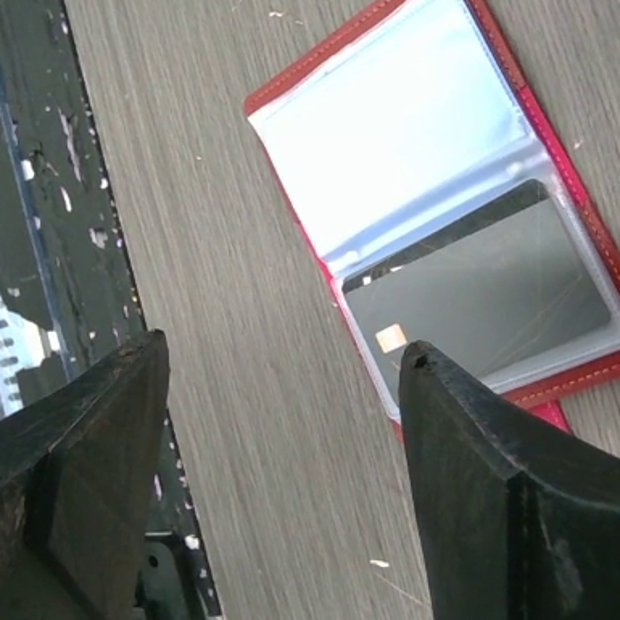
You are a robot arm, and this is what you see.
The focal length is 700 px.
### With pixel x increasing to the right, is the image centre's x minus the card holder seen at <461, 245>'s x-coordinate positive or negative?
negative

### Suppose a gap were cut just big enough for the card holder seen at <461, 245> to drop through. Could the grey credit card seen at <485, 290> be dropped through it?
yes

